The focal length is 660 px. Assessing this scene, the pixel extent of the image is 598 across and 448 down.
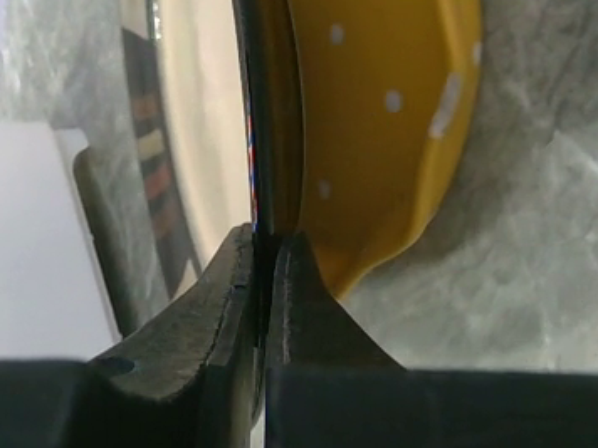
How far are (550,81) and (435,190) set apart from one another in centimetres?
4.2

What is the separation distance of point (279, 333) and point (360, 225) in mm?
142

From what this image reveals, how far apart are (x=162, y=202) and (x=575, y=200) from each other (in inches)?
7.54

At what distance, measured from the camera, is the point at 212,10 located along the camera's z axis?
0.242 metres

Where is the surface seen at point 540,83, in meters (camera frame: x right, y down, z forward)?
(0.064, -0.037, 0.173)

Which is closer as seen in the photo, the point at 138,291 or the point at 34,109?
the point at 138,291

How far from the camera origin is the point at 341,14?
0.215 metres

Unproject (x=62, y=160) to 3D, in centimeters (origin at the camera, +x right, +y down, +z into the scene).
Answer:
(-17.3, -4.7, 47.8)

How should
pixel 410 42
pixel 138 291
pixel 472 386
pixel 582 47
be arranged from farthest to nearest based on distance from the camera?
pixel 138 291
pixel 410 42
pixel 582 47
pixel 472 386

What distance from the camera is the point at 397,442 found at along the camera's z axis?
3.2cm

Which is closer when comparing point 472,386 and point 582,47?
point 472,386

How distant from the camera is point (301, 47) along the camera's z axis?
0.770 feet

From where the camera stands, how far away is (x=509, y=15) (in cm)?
17.5

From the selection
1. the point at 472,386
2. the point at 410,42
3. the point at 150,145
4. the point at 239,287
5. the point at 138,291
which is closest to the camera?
the point at 472,386

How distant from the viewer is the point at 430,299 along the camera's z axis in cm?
22.4

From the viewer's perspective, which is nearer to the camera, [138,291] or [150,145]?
[150,145]

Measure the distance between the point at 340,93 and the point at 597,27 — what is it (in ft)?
0.292

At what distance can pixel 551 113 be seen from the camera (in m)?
0.172

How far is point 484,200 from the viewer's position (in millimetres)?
197

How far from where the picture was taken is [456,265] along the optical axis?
0.212m

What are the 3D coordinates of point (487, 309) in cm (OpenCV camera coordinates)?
(5.8, 2.6, 20.5)

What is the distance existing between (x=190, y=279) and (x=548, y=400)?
26.2 cm

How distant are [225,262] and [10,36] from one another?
2.058ft
